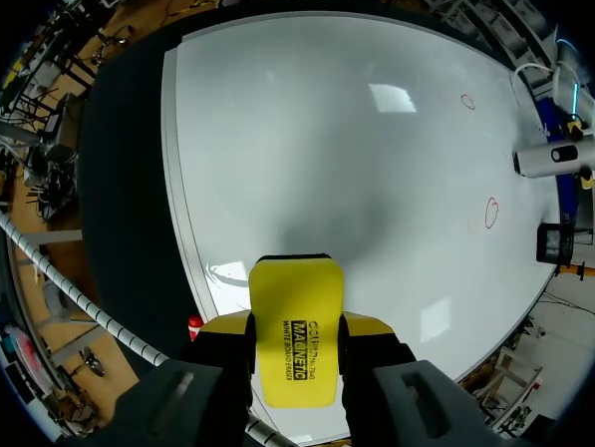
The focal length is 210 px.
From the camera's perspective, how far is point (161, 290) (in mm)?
164

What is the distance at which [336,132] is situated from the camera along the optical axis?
0.172m

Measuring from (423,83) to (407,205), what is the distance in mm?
162

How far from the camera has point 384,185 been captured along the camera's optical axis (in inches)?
6.93

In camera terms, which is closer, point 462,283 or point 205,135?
point 205,135

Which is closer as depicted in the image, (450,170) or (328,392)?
(328,392)

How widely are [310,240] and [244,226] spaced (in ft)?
0.180

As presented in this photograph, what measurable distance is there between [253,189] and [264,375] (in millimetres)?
135

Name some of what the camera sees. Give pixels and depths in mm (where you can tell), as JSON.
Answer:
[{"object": "probe", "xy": [561, 157]}, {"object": "yellow eraser", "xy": [294, 308], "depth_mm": 93}]

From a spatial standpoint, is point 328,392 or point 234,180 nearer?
point 328,392

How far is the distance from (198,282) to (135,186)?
11.6cm

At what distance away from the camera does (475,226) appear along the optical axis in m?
0.187

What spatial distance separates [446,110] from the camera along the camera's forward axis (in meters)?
0.183

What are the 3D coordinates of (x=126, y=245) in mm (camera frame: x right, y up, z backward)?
(-173, -23, -160)

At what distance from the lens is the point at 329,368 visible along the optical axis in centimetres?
9.2

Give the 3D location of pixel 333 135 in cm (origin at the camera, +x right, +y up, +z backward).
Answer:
(3.2, 7.8, -17.2)

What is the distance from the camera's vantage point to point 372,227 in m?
0.176

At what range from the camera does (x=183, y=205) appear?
0.534 ft
